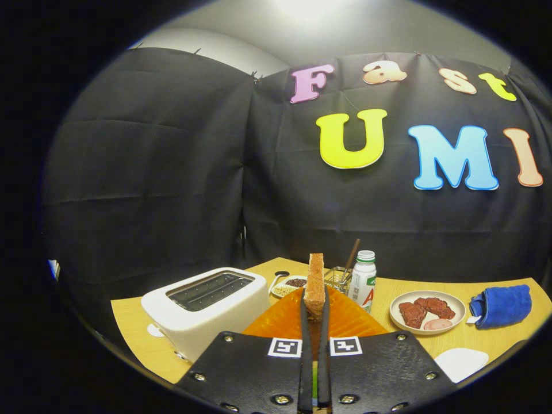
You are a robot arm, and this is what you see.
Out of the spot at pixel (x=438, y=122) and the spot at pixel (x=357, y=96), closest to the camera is the spot at pixel (x=438, y=122).
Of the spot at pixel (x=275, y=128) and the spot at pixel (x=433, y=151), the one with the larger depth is the spot at pixel (x=275, y=128).
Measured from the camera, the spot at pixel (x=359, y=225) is 66.5 centimeters away.
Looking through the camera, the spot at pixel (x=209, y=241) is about 92.8 centimeters away.
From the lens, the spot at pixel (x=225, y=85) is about 86.9 centimeters away.
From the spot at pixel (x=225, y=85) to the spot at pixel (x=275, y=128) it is 49.9 centimeters.
